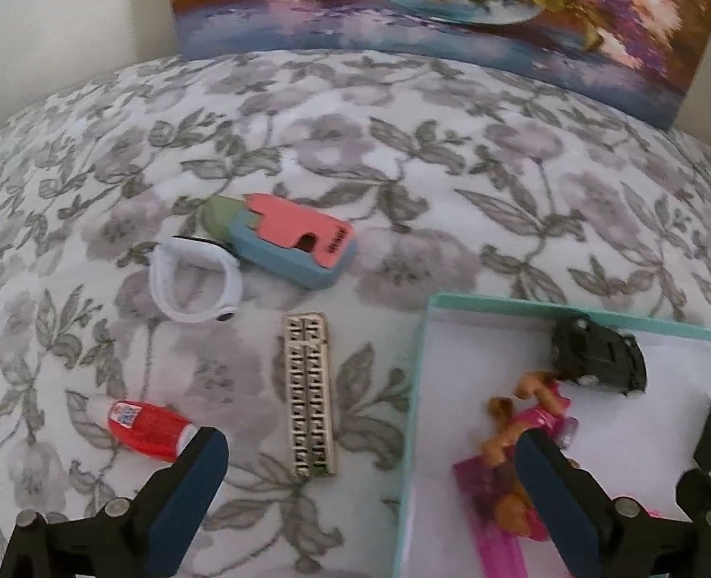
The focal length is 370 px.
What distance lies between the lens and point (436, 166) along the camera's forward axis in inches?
9.51

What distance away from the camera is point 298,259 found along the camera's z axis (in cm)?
19.1

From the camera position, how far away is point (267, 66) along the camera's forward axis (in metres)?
0.320

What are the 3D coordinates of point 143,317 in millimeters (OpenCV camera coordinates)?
(-133, 14, 200)

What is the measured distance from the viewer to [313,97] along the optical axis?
285 mm

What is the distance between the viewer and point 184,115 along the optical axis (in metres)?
0.291

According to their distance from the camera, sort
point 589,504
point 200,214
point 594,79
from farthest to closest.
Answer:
point 594,79 > point 200,214 > point 589,504

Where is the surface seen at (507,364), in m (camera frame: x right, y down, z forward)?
(0.079, 0.039, 0.176)

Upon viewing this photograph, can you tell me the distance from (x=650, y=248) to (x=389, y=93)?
0.249m

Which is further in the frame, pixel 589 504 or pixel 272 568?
pixel 272 568

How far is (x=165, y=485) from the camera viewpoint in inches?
2.83

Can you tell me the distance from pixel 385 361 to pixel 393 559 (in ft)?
0.334

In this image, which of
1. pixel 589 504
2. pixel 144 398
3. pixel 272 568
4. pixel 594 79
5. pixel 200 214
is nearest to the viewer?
pixel 589 504

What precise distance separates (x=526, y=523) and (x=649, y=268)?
0.676 ft

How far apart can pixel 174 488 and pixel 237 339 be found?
123 mm

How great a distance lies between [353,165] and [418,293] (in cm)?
10.5

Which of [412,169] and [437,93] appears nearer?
[412,169]

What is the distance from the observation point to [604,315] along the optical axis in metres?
0.160

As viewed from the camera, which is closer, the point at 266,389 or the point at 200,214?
the point at 266,389

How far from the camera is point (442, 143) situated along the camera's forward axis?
0.253 m

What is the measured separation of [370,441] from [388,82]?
11.55 inches

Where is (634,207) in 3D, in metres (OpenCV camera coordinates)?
(0.225, -0.074, 0.229)

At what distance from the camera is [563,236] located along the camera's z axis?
0.214 meters
